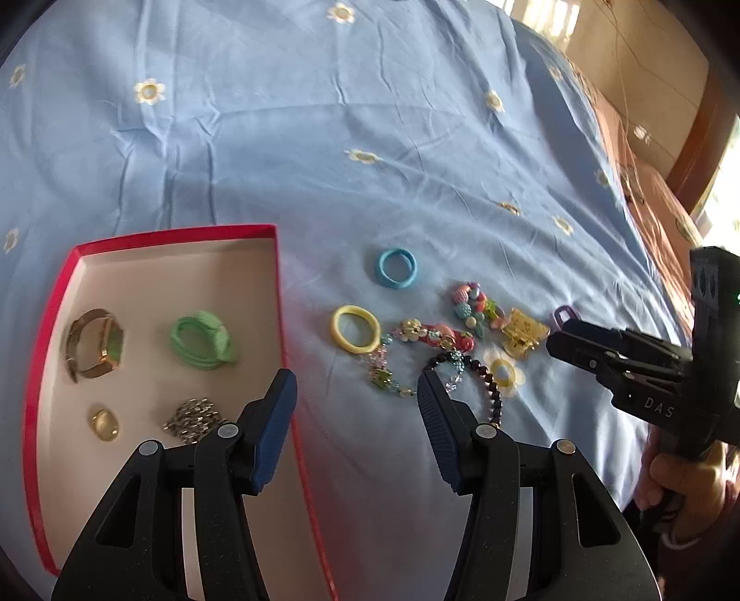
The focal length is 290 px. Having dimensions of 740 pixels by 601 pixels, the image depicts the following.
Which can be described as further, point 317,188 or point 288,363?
point 317,188

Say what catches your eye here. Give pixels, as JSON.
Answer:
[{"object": "red box", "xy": [280, 296]}]

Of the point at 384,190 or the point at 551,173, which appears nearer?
the point at 384,190

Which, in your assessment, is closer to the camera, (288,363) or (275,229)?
(288,363)

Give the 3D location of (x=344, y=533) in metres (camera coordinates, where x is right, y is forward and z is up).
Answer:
(-0.007, 0.125, -0.132)

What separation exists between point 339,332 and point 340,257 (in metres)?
0.079

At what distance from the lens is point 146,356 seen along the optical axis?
16.3 cm

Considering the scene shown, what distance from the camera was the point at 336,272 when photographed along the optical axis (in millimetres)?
243

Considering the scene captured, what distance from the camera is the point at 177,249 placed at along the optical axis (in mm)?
211

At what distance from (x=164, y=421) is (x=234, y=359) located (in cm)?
6.7

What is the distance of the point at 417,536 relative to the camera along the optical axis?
125 millimetres

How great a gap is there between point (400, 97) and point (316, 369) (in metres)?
0.435

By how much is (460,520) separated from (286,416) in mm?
135

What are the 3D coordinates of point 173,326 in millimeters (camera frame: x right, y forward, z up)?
(-137, 182, -16)

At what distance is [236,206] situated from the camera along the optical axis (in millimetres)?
262

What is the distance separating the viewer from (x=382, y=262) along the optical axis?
249 mm

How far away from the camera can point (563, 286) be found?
0.269 meters

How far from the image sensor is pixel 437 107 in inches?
15.43
